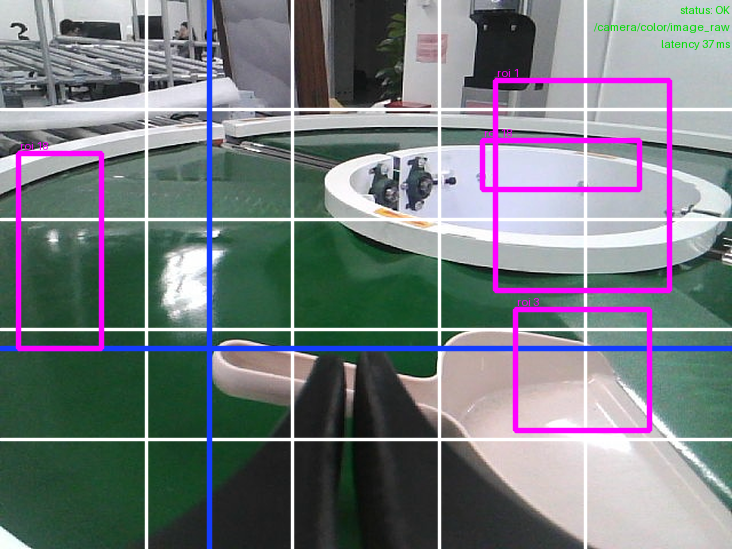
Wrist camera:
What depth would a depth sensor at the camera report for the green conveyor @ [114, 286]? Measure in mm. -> 579 millimetres
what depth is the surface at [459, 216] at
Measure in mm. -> 1164 millimetres
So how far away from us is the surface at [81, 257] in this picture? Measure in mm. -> 647 millimetres
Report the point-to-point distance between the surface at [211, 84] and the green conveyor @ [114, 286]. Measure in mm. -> 1379 millimetres
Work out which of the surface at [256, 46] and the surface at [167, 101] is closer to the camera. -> the surface at [167, 101]
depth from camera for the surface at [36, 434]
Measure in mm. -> 368 millimetres
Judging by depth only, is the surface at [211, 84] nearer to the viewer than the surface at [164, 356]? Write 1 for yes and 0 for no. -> 0
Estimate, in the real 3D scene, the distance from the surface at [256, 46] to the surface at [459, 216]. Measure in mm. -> 1246 millimetres
